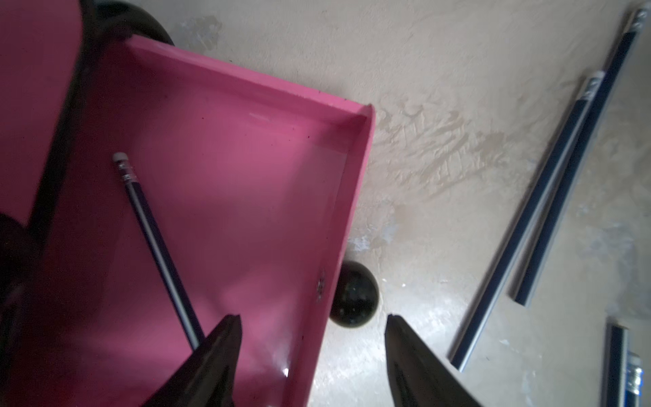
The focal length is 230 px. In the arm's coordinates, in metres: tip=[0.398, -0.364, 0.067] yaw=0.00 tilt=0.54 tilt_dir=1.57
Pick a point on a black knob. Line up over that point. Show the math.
Black knob: pixel (354, 296)
Going straight down, the gripper lands at: (318, 318)
Offset right in the picture ≈ 0.018 m
Offset up in the picture ≈ 0.006 m
Picture right, in the arm's axes = (cos(yaw), sin(yaw)) = (cos(0.00), sin(0.00)) = (1.000, 0.000)
Picture up, in the arm's axes = (-sin(yaw), cos(yaw)) = (0.000, 1.000)
Move = offset right × picture right + offset up × picture up = 0.018 × (1.000, 0.000) + 0.006 × (0.000, 1.000) = (0.018, 0.006) m
Target = tip + move = (0.398, -0.364) + (0.018, 0.006) = (0.416, -0.358) m
Length of the move = √(0.018² + 0.006²) = 0.019 m
Lined up already (within 0.02 m)? 0.019 < 0.02, so yes
